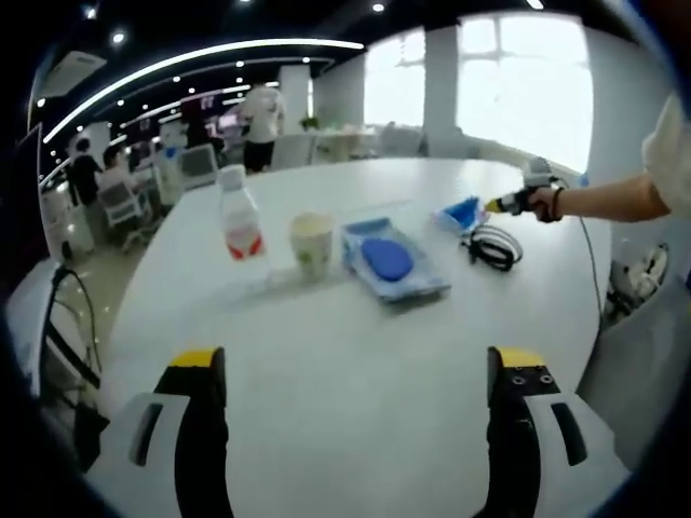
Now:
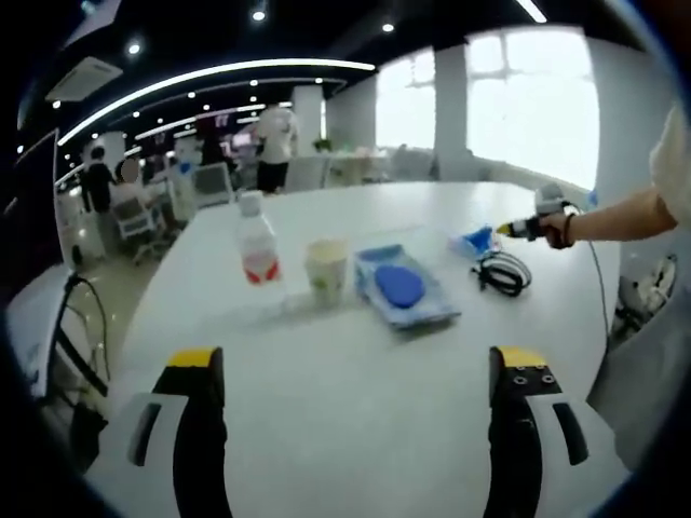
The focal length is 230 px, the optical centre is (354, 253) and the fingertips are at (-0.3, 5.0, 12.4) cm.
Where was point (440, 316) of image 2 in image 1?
[429, 290]
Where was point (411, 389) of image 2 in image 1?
[402, 364]
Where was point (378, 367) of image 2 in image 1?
[367, 342]
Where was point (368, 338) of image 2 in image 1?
[357, 312]
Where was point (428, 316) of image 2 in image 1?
[417, 289]
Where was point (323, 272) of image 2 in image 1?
[308, 245]
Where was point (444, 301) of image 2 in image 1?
[433, 274]
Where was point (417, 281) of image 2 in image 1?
[404, 253]
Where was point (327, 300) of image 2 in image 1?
[313, 274]
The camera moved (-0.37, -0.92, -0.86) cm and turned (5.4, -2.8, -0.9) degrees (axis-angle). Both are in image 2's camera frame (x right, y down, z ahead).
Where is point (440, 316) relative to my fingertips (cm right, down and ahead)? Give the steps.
In image 1: (429, 290)
Lens distortion: small
Without the rotation = (429, 290) rotated by (-5.4, 2.8, 0.9) degrees = (443, 315)
Shift in x = 443 - 440 = 3 px, too small to triangulate
Depth ≈ 28.4 cm
Right of the camera ≈ 11.4 cm
Down from the camera ≈ 8.5 cm
From the fingertips = (right, down, depth) - fingertips = (11.4, 8.5, 28.4) - (-0.3, 5.0, 12.4) = (11.7, 3.5, 16.0) cm
Would the fingertips close on that exact spot? no
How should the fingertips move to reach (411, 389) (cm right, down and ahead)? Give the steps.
In image 1: (402, 364)
Lens distortion: too large to triangulate
Depth ≈ 20.8 cm
Right of the camera ≈ 6.1 cm
Down from the camera ≈ 14.5 cm
From the fingertips = (right, down, depth) - fingertips = (6.1, 14.5, 20.8) - (-0.3, 5.0, 12.4) = (6.4, 9.5, 8.4) cm
Would the fingertips close on that exact spot? no
